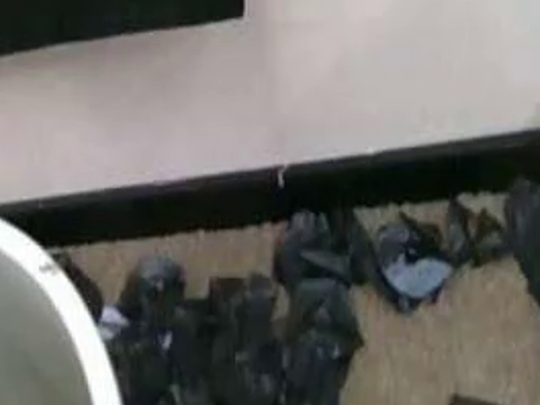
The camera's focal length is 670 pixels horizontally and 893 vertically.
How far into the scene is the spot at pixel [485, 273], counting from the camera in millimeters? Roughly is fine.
613 millimeters
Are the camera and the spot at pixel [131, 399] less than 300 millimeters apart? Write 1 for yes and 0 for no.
0
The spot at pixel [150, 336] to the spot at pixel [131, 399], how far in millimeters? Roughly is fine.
48 millimeters
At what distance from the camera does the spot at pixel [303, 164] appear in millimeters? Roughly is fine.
616 millimeters
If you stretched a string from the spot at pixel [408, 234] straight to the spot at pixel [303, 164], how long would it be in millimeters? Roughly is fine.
102 millimeters
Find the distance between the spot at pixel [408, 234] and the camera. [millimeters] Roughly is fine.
620 millimeters
